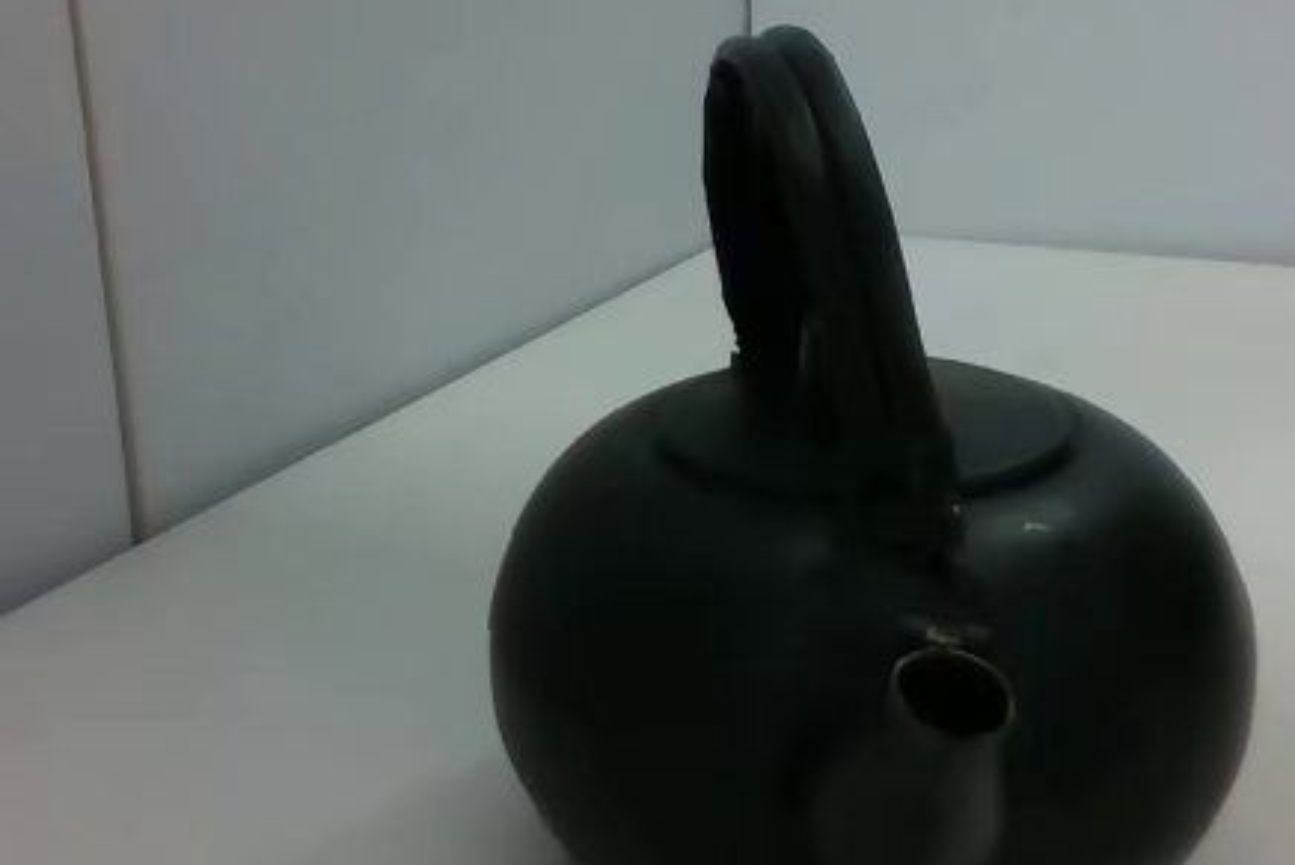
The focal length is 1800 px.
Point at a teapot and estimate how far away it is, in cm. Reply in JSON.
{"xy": [874, 637], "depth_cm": 26.8}
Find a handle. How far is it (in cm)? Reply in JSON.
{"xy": [815, 289], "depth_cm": 27.0}
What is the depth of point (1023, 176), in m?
0.747
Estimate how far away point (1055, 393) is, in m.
0.323
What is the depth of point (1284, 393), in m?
0.569
